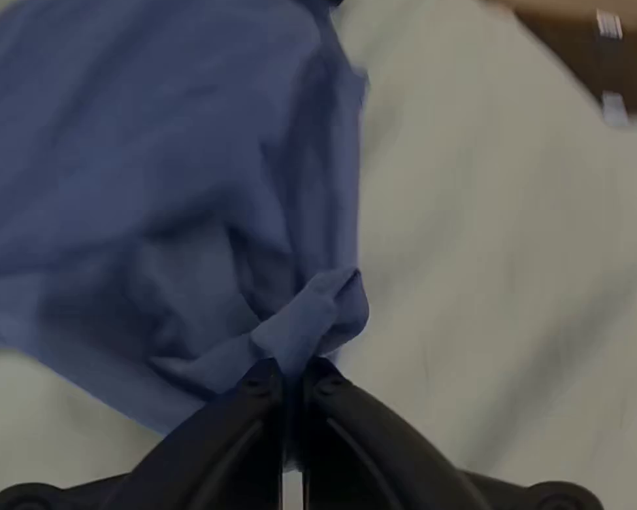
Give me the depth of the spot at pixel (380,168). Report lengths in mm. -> Around 173 millimeters
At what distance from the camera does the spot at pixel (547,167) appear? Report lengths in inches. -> Around 7.0 inches
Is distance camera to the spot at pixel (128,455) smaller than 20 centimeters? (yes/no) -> Yes
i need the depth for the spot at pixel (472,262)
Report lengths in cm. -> Around 15.5 centimeters
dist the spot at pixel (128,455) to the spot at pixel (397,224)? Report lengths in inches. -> Around 5.8 inches
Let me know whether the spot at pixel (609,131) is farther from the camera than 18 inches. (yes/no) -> No
